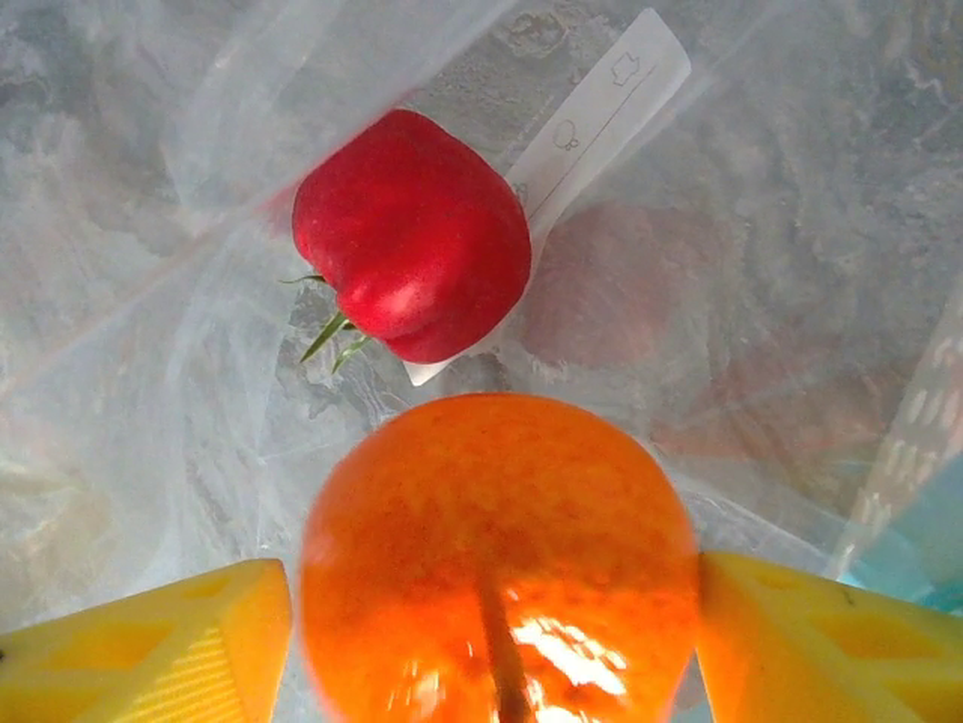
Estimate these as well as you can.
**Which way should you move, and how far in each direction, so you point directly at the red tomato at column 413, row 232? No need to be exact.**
2 centimeters to the left / 4 centimeters up.

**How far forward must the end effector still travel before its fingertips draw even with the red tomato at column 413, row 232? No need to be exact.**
Approx. 9 centimeters.

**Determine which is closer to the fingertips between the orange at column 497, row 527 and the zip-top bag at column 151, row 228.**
The orange.

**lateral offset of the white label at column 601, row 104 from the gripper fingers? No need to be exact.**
4 centimeters to the right.

